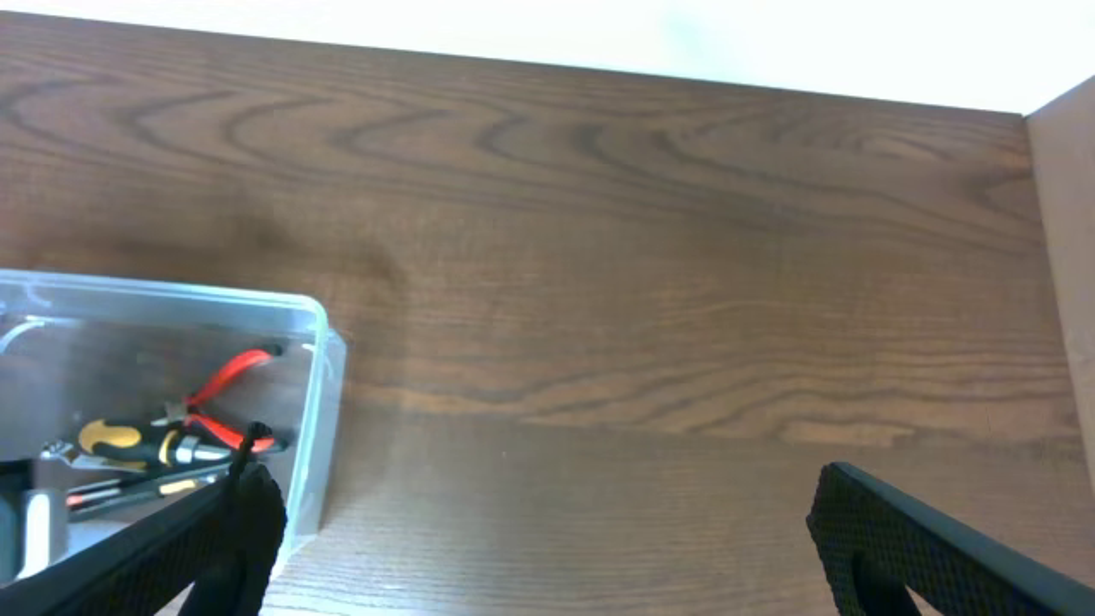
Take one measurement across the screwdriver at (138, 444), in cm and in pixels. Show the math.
Physical span ≈ 10.9 cm
Edge pixels: (79, 437), (228, 455)
Span in the image = √((228 - 79)² + (455 - 437)²) = 150 px
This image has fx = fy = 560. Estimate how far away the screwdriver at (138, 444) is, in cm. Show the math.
Distance from the camera = focal length · physical span / span in the image = 560 · 10.9 / 150 = 40.7 cm
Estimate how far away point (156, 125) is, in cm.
51.6
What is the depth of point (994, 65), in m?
0.52
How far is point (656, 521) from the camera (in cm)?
45.2
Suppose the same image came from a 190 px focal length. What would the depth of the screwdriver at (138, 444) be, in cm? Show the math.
Distance from the camera = focal length · physical span / span in the image = 190 · 10.9 / 150 = 13.8 cm
